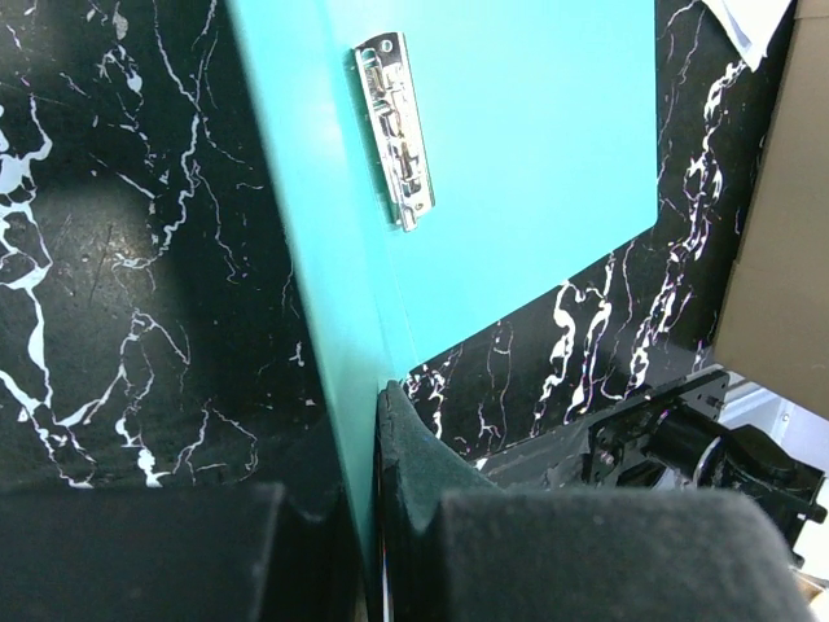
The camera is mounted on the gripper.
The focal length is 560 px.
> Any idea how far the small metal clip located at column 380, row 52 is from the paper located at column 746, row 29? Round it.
32 centimeters.
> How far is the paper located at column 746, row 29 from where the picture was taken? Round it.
41 centimeters.
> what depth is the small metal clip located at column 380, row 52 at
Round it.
27 centimeters.
